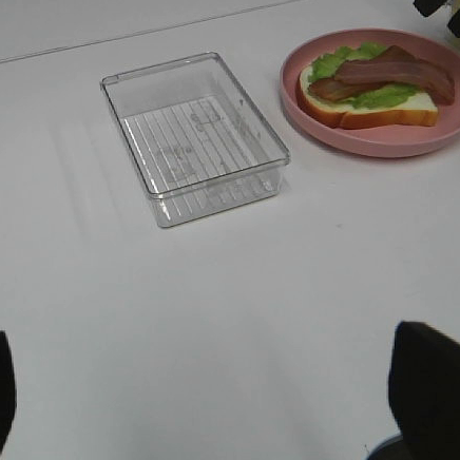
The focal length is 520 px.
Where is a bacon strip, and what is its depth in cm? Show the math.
Pixel: (396, 64)
Edges: (351, 61), (452, 81)
Size in the image = √((452 − 351)² + (81 − 61)²) = 103 px
Physical size ≈ 10.8 cm
Distance = focal length × physical size / size in the image = 520 × 10.8 / 103 = 54.5 cm
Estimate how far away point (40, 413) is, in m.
0.365
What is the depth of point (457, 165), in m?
0.514
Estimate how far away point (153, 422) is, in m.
0.357
